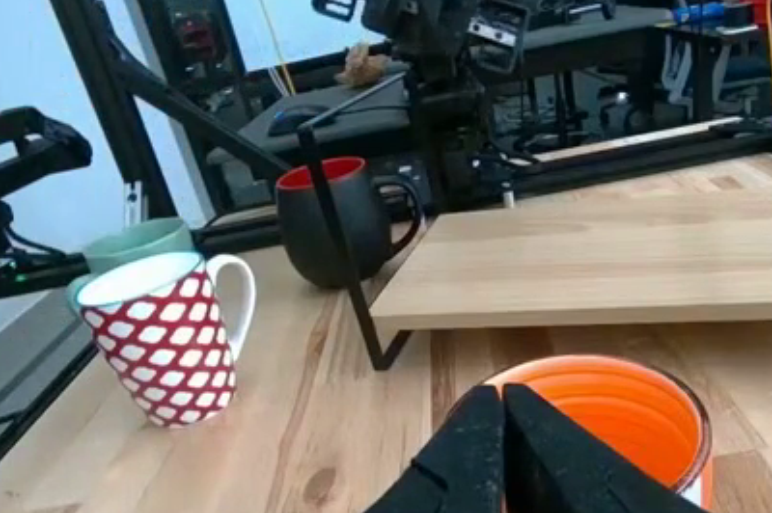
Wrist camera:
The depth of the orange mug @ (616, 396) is 24 cm.
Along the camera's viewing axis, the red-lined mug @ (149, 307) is 39 cm out.
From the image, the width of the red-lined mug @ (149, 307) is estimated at 11 cm.
